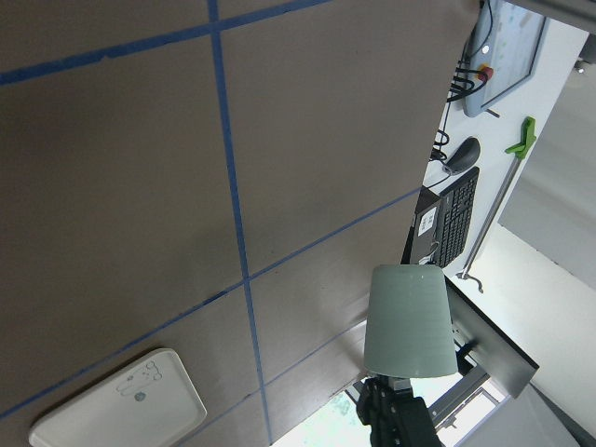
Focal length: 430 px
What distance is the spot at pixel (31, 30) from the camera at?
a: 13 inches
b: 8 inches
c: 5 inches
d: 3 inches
a
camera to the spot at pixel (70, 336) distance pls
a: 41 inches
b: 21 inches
b
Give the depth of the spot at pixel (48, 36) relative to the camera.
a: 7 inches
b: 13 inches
b
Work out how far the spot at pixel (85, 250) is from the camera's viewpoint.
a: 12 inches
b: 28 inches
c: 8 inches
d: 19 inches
d
